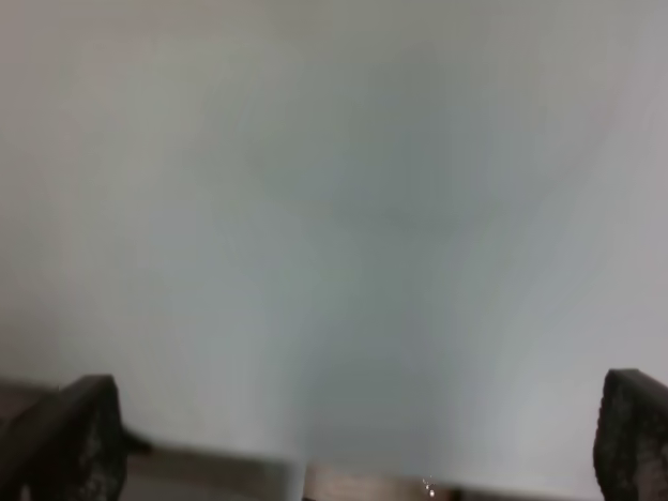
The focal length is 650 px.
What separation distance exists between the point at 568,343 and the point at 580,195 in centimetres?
7.8

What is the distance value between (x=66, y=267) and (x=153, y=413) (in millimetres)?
91

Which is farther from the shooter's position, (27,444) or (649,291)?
(649,291)

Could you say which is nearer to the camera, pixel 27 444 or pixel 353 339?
pixel 27 444

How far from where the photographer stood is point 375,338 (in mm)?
348

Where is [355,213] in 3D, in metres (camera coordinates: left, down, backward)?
(-0.012, -0.019, -0.342)

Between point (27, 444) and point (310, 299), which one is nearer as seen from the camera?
point (27, 444)

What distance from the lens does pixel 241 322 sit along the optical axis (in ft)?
1.14

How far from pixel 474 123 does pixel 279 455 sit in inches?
8.08

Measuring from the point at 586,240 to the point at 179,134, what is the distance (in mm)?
219

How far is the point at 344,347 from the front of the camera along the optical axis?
34.9cm

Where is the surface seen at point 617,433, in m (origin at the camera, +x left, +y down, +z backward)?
(-0.049, 0.031, -0.113)

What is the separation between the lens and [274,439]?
35.5 centimetres

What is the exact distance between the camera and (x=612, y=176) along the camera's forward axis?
0.34 metres

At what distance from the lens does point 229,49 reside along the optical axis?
0.34m

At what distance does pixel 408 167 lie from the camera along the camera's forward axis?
1.114ft

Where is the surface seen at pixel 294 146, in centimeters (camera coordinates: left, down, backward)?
(2.0, -5.4, -33.9)

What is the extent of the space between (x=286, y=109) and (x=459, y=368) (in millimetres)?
165

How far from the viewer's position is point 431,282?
1.131 feet

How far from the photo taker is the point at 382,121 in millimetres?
338

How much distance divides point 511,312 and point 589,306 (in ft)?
0.13
